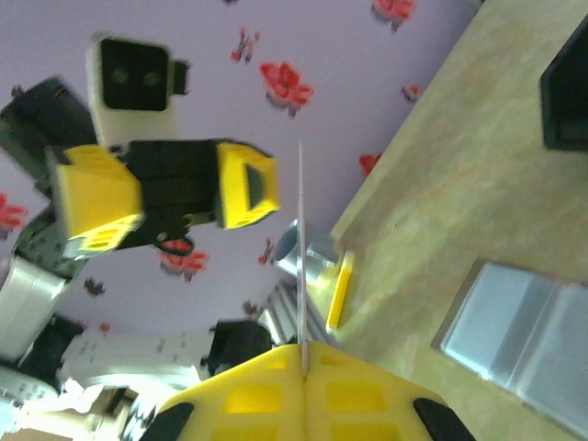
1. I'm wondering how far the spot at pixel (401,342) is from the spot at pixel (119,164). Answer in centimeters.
34.4 centimeters
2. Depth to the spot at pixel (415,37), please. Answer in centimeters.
74.3 centimeters
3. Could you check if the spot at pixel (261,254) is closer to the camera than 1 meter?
yes
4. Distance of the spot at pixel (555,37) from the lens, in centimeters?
44.8 centimeters
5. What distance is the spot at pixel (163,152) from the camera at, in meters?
0.233 meters
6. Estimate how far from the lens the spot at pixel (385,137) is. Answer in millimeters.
778 millimeters
